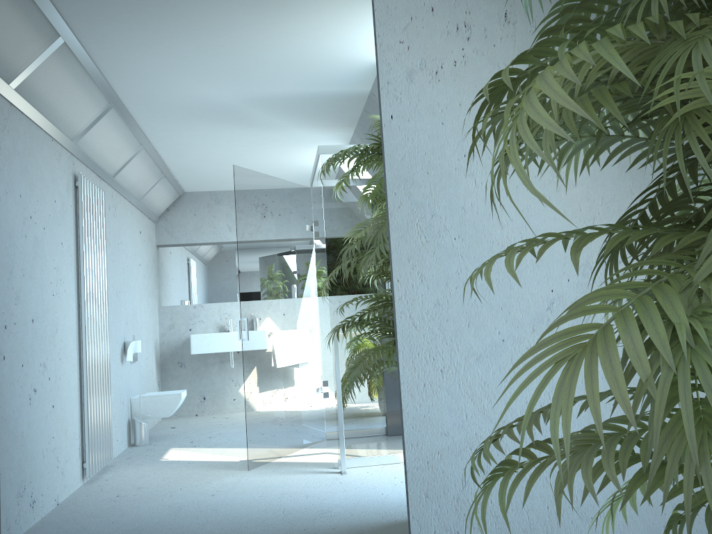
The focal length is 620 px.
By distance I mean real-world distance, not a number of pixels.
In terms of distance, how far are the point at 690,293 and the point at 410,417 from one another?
1238mm

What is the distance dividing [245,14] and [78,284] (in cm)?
92

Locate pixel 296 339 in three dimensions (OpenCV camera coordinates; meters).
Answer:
(-0.17, 0.21, 1.77)

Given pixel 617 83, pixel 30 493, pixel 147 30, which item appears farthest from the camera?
pixel 147 30

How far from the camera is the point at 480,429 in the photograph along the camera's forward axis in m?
1.79

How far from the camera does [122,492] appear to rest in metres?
1.67

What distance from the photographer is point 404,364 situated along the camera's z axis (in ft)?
5.85

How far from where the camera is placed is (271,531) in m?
1.71

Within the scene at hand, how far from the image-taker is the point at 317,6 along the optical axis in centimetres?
187

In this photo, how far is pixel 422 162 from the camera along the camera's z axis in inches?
72.6

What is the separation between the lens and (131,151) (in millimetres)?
1756

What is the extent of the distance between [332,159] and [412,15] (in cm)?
52

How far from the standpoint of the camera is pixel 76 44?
176 centimetres

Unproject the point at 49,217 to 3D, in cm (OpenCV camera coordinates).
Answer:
(-85, -14, 171)

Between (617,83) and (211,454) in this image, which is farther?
(211,454)

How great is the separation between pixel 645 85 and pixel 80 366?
60.7 inches

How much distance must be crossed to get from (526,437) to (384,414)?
1.39ft

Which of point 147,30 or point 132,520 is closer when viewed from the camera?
point 132,520

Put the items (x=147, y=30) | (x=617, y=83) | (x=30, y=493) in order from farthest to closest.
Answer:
1. (x=147, y=30)
2. (x=30, y=493)
3. (x=617, y=83)

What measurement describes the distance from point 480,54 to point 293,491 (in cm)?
141

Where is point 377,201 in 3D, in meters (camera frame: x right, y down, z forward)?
(0.07, -0.20, 1.83)

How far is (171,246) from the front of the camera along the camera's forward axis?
1.75 metres

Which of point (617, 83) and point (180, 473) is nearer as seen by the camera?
point (617, 83)
